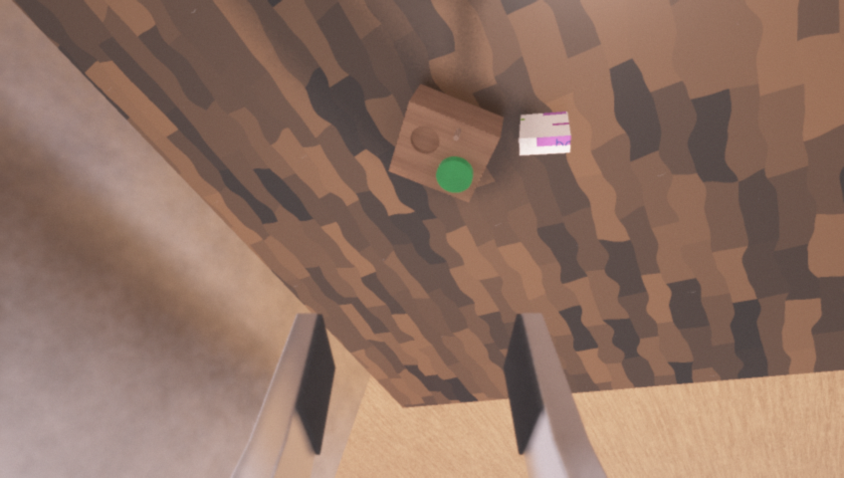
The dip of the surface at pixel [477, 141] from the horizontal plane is 0 degrees.
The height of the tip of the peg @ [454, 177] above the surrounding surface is 9 mm.
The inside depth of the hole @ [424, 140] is 6 mm.
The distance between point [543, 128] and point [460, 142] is 77 mm.
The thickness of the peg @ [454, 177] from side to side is 37 mm.
